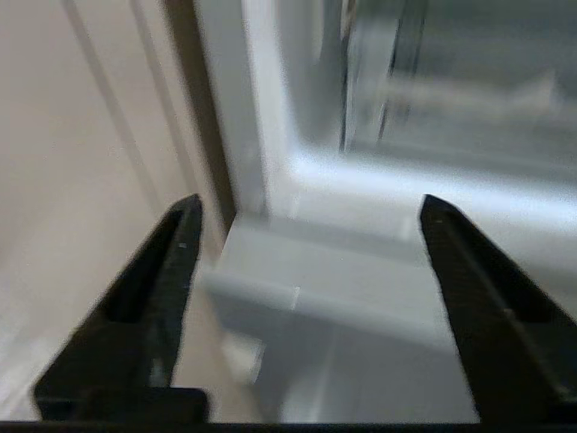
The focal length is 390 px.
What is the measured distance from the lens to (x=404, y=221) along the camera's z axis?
24.5cm

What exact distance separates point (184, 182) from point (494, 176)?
0.723 ft

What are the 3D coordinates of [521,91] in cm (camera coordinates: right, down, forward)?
(11.5, -6.2, 19.2)

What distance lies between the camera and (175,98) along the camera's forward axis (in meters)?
0.26

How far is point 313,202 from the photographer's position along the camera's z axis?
0.26 m

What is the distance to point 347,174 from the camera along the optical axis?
0.25 metres

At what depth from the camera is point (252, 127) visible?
0.23 meters

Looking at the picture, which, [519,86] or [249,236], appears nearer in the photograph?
[519,86]

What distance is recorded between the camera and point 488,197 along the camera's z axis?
233mm

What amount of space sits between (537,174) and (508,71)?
0.221ft

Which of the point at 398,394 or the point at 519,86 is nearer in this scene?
the point at 519,86

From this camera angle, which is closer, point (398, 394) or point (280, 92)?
point (280, 92)

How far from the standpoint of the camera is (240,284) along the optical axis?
25.3 cm

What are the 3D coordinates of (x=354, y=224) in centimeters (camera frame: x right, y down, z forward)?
(4.3, 0.5, 25.7)

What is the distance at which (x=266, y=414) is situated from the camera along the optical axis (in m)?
0.47

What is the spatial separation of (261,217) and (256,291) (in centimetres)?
5.5

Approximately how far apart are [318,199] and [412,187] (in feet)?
0.19

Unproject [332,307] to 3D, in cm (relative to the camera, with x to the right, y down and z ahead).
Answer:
(2.6, 5.6, 24.1)

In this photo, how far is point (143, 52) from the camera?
23.2 centimetres

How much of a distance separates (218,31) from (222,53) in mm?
11

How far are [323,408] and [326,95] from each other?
28.4cm
